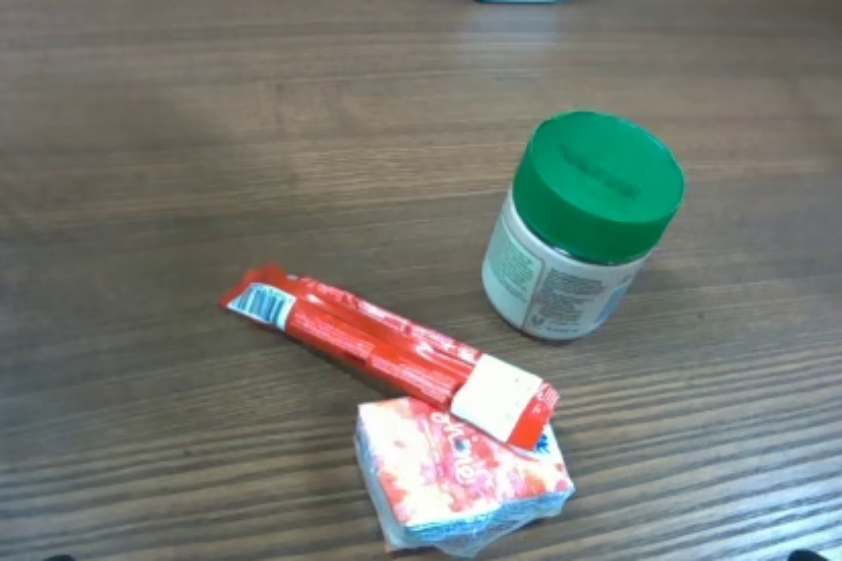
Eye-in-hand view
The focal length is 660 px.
If the image is given a quarter turn counterclockwise, would the green-lidded jar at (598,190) end up above or below the red-and-white packet at (466,383)?
above
A robot computes the horizontal offset from the red-and-white packet at (466,383) to the green-lidded jar in image pixels, with x increasing rightward. Is that offset positive or negative?
positive
Calling sorted(objects, key=lambda o: o.y) on pixel coordinates with y pointing down, which is last, the red-and-white packet at (466,383) or the green-lidded jar?
the red-and-white packet
